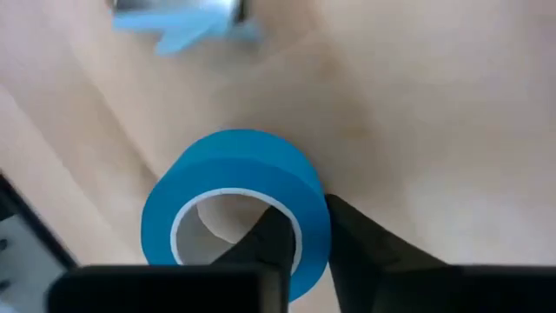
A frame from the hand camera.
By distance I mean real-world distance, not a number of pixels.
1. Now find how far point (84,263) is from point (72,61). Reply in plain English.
Taking depth into account, point (72,61) and point (84,263) are 4.8 inches apart.
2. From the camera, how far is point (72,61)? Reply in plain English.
Seen from the camera, point (72,61) lies at a depth of 4.7 inches.
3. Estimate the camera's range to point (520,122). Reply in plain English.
The distance from the camera to point (520,122) is 3.4 inches.
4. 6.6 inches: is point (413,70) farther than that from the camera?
No.
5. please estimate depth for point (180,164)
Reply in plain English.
The estimated depth of point (180,164) from the camera is 3.4 inches.
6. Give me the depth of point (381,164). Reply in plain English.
Point (381,164) is at a depth of 4.0 inches.
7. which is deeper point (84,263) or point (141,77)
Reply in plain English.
Depth comparison of point (84,263) and point (141,77): the farther is point (84,263).
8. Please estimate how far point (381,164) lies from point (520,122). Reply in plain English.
Straight-line distance, point (381,164) to point (520,122): 1.7 inches.
